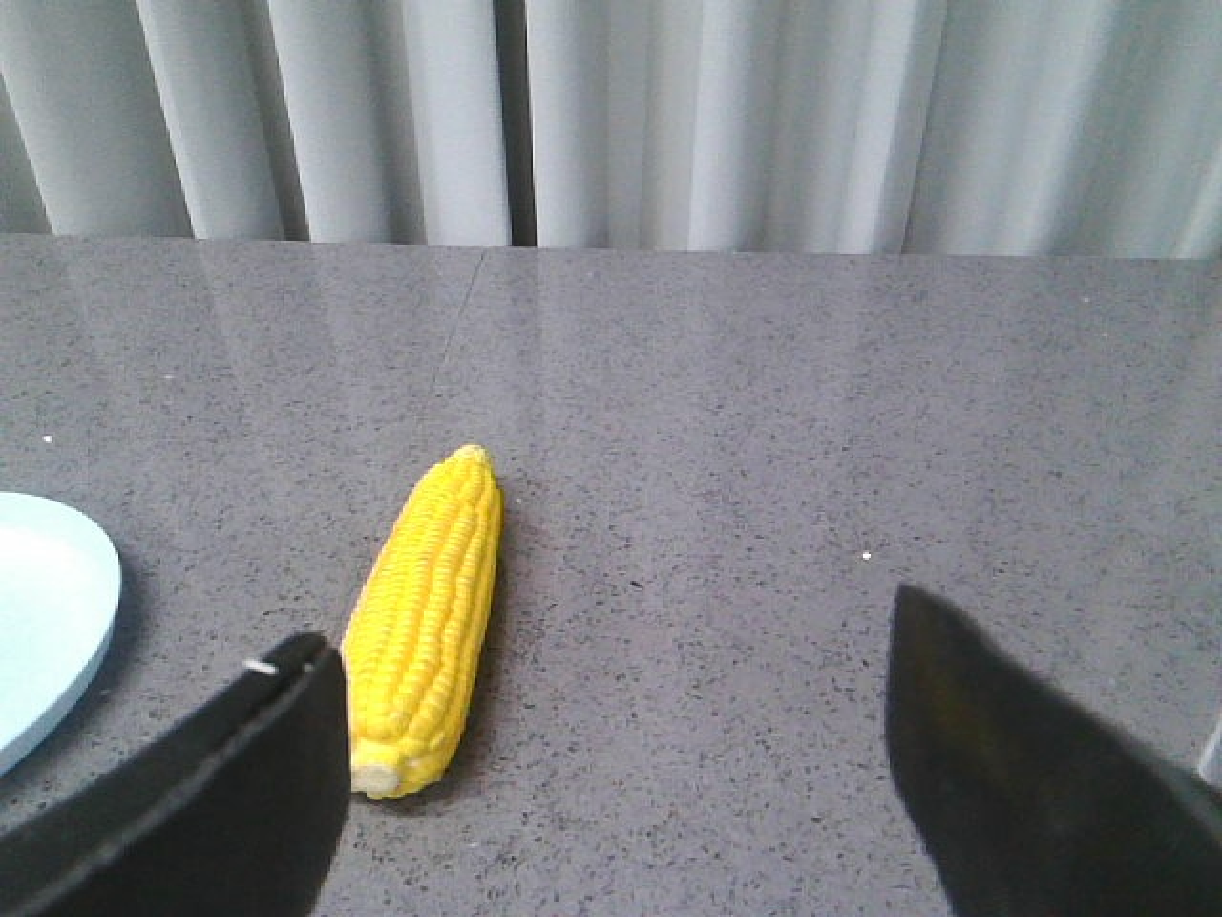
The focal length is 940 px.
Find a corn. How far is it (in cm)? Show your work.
Pixel: (417, 625)
Opposite edges: (356, 606), (483, 634)
Size in pixels = √((483 − 356)² + (634 − 606)²) = 130 px
True size ≈ 4.7 cm
Distance from the camera = focal length × true size ÷ size in pixels = 940 × 4.7 ÷ 130 = 34.0 cm
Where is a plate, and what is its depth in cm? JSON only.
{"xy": [62, 574], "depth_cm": 40.5}
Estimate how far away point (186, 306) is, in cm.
62.9
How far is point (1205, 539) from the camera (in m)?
0.437
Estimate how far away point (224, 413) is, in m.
0.524
